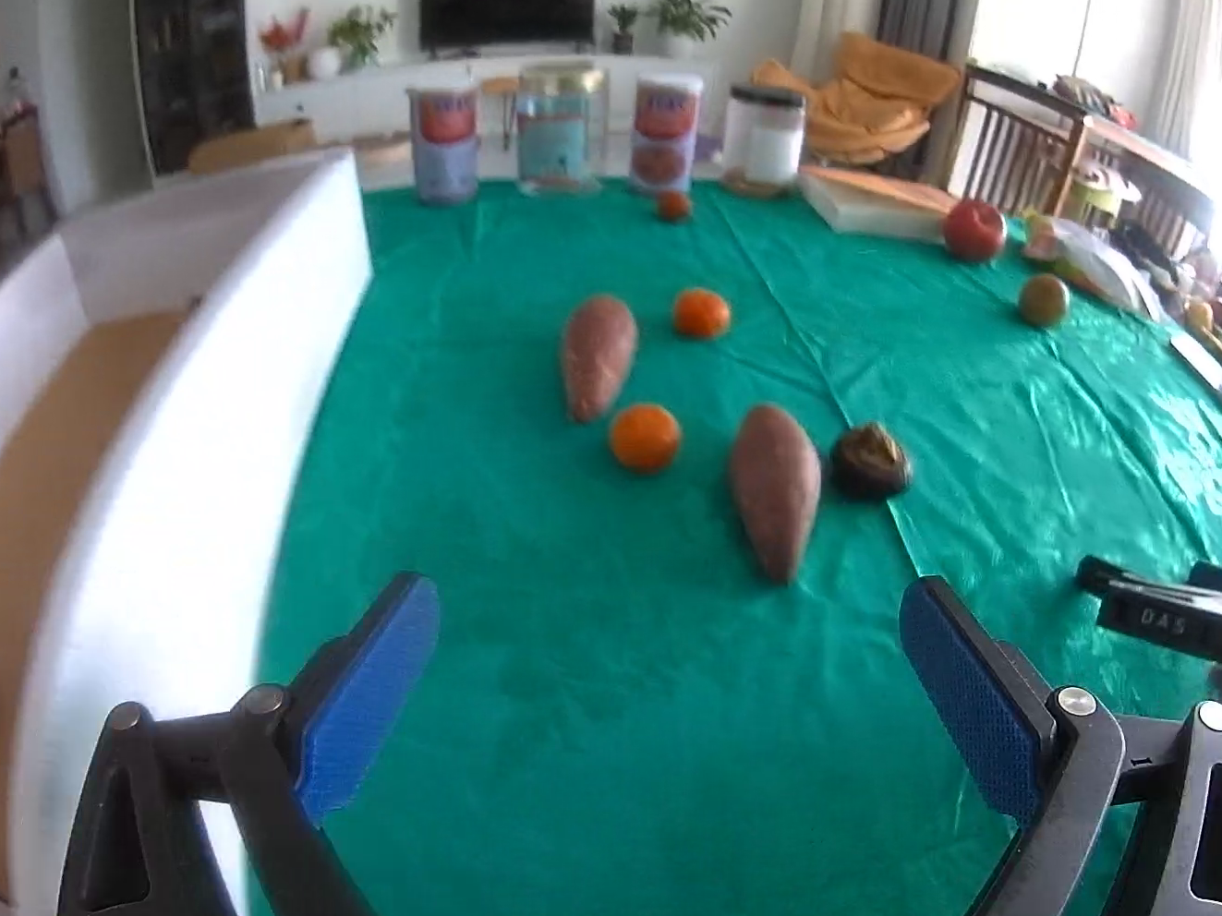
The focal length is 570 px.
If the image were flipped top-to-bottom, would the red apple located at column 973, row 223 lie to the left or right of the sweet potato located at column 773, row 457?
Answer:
right
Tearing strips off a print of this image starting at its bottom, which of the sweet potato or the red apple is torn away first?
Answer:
the sweet potato
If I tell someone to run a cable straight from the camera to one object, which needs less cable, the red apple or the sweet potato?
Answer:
the sweet potato
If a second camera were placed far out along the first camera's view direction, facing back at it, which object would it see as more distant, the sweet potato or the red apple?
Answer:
the sweet potato
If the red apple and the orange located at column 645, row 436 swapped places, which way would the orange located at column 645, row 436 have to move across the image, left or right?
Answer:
right
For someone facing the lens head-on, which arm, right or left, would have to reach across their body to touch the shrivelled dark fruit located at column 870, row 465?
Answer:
right
